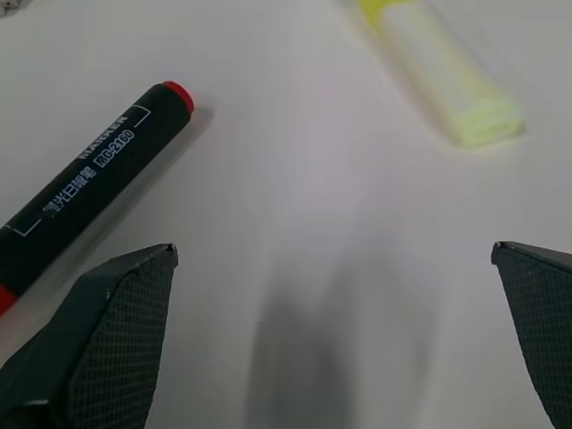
- sensor-to-highlighter at <436, 53> distance (cm): 19
- estimated depth of the marker at <57, 217> (cm): 15
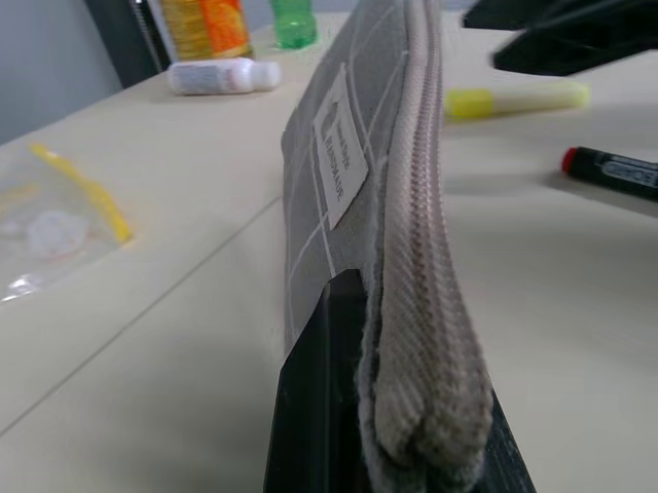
- sensor-to-pixel <320, 138> distance (cm): 14
- estimated depth of pixel <333, 226> (cm): 12
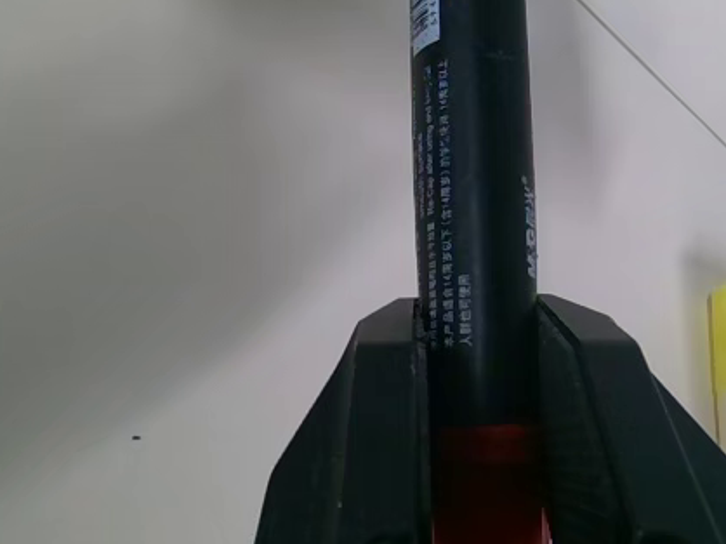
- sensor-to-pixel <466, 379> distance (cm): 8
- estimated depth of the red marker at <469, 99> (cm): 9
